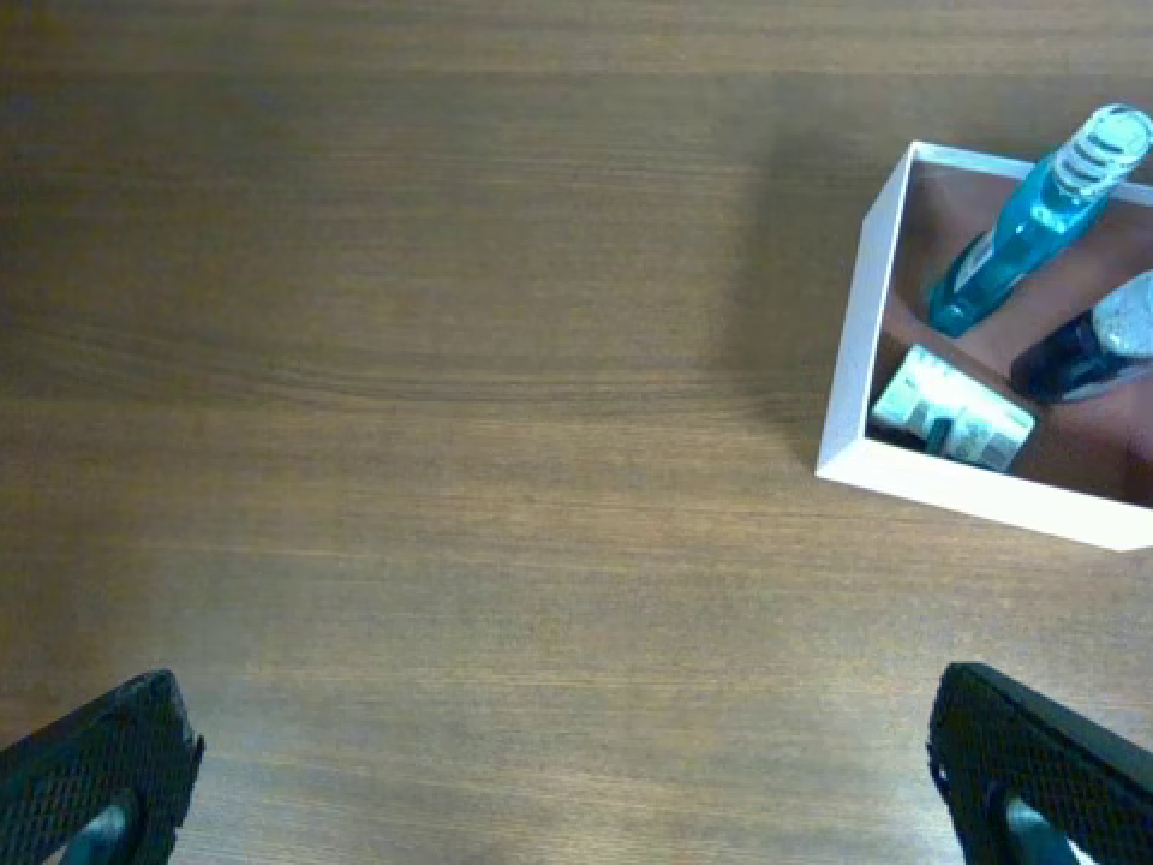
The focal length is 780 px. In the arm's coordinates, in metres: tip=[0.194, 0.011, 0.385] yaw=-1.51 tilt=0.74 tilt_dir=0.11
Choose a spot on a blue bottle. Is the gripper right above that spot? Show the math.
Blue bottle: pixel (1053, 207)
Where the gripper would land: (603, 672)
Error right in the image ≈ 0.233 m
Error up in the image ≈ 0.229 m
Image right, in the arm's axes = (cos(yaw), sin(yaw)) = (cos(-1.51), sin(-1.51)) = (0.061, -0.998)
Image up, in the arm's axes = (-sin(yaw), cos(yaw)) = (0.998, 0.061)
Move = error right × image right + error up × image up = 0.233 × (0.061, -0.998) + 0.229 × (0.998, 0.061) = (0.243, -0.219) m
Goal = tip + move = (0.194, 0.011) + (0.243, -0.219) = (0.437, -0.208) m
Distance to move = √(0.243² + (-0.219)²) = 0.327 m
Lined up (within 0.02 m)? 0.327 ≥ 0.02, so no
